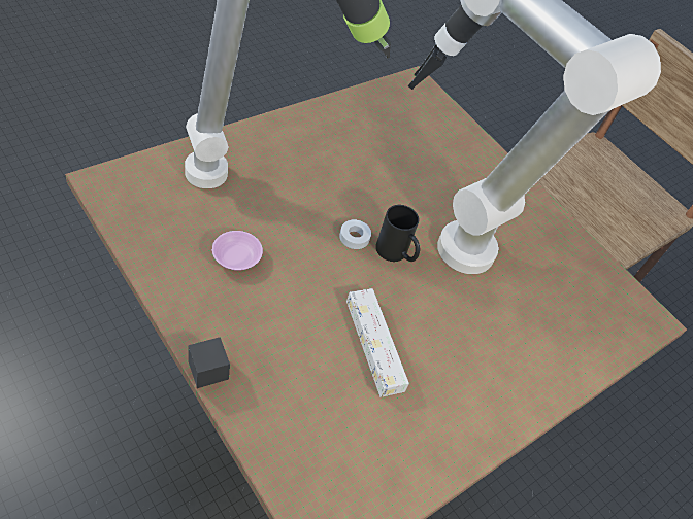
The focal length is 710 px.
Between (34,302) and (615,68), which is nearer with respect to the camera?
(615,68)

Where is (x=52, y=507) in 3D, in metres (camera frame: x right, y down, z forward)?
(-0.714, 0.602, 1.740)

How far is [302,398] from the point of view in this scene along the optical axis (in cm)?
124.6

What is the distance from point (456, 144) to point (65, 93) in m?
1.601

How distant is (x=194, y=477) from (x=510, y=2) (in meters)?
1.370

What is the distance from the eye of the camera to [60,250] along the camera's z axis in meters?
2.193

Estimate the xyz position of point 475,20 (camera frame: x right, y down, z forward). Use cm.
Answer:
(23.3, -43.1, 126.3)

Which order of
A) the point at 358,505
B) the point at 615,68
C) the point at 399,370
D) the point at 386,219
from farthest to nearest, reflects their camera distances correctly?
the point at 386,219, the point at 399,370, the point at 358,505, the point at 615,68

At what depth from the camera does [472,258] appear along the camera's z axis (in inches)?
57.61

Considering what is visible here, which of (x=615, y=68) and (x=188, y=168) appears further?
(x=188, y=168)

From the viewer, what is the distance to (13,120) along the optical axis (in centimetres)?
248.6

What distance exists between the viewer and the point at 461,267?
4.808ft

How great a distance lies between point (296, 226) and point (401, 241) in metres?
0.229

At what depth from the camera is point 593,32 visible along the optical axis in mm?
1064

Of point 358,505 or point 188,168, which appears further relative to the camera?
point 188,168

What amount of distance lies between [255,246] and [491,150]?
67.4 cm

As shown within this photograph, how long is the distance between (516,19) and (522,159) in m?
0.234

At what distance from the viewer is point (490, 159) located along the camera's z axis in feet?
5.634

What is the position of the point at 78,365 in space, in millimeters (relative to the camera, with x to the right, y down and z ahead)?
(-738, 292, 1975)

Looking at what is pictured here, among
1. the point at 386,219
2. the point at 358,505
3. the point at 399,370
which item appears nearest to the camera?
the point at 358,505

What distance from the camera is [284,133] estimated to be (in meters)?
1.649

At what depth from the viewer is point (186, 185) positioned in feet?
4.922

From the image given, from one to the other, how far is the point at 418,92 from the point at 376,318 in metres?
0.749
